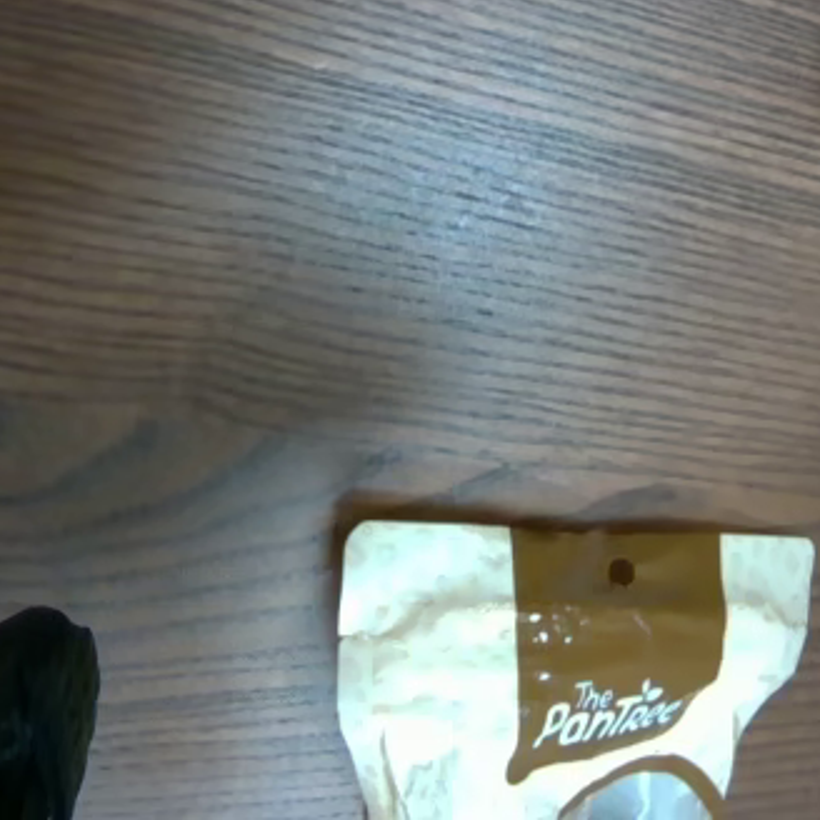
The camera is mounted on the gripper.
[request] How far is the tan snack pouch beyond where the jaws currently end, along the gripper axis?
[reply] 8.2 cm
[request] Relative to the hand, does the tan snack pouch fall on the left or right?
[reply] right
